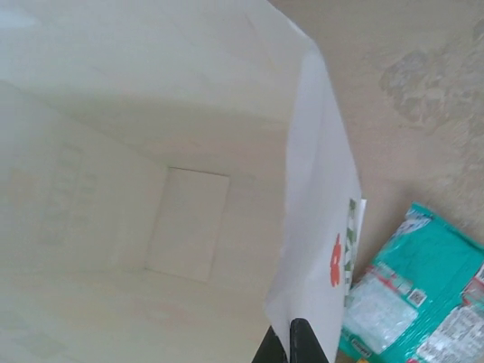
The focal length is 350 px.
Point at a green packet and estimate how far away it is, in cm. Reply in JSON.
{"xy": [434, 298], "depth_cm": 30.3}
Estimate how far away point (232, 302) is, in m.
0.336
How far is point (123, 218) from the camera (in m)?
0.336
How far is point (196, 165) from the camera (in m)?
0.354
